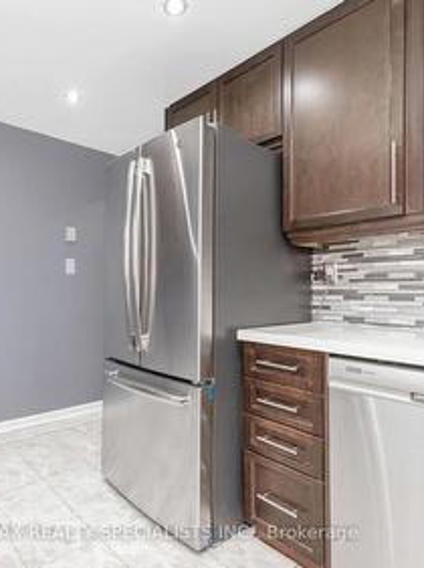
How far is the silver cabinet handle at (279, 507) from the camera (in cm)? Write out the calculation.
Opposite edges: (256, 494), (298, 516)
True span ≈ 18.8 cm
Apparent span = √((298 − 256)² + (516 − 494)²) = 47 px
Focal length ≈ 400 px
Depth = focal length × true span / apparent span = 400 × 18.8 / 47 = 160.0 cm
